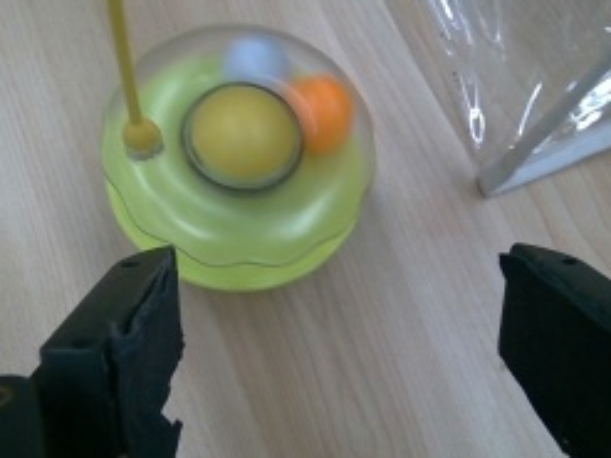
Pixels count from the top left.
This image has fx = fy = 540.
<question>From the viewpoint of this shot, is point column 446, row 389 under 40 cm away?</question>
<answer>Yep.</answer>
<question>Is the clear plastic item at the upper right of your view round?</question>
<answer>No, the clear plastic item has straight edges and a corner.</answer>
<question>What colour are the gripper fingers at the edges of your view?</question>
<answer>Black</answer>
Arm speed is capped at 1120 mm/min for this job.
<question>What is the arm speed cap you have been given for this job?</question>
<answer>1120 mm/min</answer>
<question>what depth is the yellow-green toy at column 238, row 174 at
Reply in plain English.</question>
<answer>I'd say 15.9 cm.</answer>
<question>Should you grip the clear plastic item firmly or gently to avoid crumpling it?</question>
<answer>Gently</answer>
